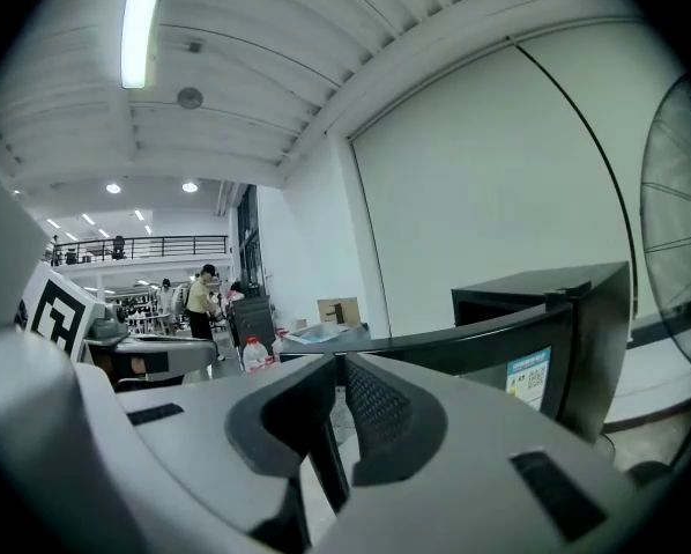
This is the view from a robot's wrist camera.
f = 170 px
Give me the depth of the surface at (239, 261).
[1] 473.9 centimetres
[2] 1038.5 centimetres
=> [1] 473.9 centimetres
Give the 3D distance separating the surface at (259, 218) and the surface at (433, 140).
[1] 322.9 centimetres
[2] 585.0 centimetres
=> [1] 322.9 centimetres
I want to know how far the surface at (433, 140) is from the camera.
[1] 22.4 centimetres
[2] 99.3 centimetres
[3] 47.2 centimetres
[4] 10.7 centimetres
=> [2] 99.3 centimetres
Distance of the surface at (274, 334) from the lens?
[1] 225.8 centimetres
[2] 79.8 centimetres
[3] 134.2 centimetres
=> [1] 225.8 centimetres
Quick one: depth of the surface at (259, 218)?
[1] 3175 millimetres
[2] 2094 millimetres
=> [1] 3175 millimetres
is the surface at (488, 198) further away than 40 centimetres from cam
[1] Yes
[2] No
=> [1] Yes
